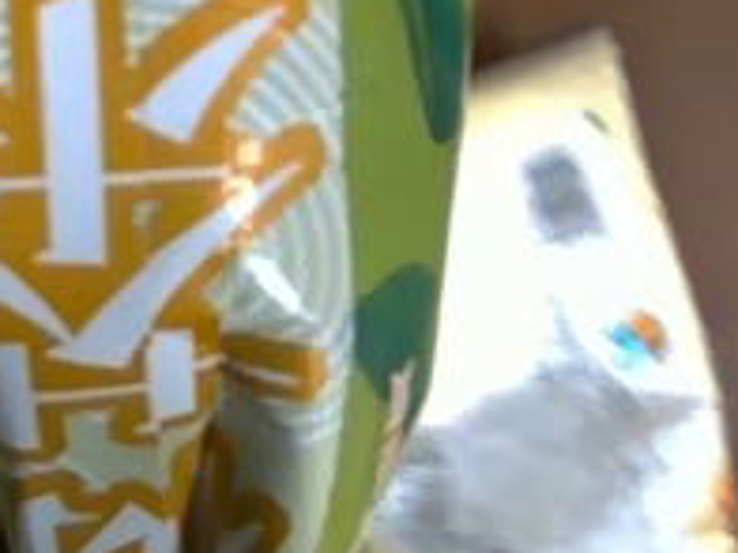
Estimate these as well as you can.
> Which is closer to the camera if you compare the surface at (171, 284) and the surface at (638, 539)?
the surface at (171, 284)
> Along the viewing direction, how far away is the surface at (9, 295)?
0.064 metres
> How far is the surface at (721, 28) to the surface at (261, 453)?
0.365 metres
> Say the depth of the surface at (261, 453).
0.073 metres
> Which has the lower depth value, the surface at (721, 28) or the surface at (416, 159)?
the surface at (416, 159)
> Report the depth value at the surface at (88, 291).
0.065 metres
